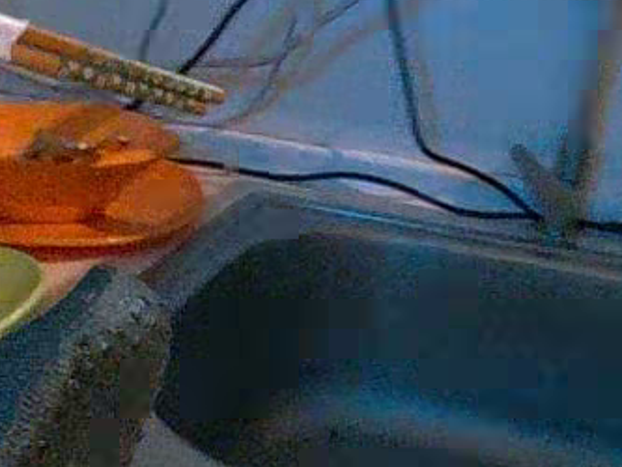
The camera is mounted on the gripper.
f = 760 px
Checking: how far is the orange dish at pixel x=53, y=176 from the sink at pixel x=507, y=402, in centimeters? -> roughly 37.5 centimeters
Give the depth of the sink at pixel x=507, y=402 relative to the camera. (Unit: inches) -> Approximately 23.1 inches.
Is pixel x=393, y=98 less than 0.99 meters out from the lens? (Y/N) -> Y.
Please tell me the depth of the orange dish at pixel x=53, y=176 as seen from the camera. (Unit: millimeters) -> 455 millimeters, roughly.
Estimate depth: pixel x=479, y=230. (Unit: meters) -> It's 0.607 meters away.
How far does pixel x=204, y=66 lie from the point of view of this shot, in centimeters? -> Close to 66.3 centimeters.
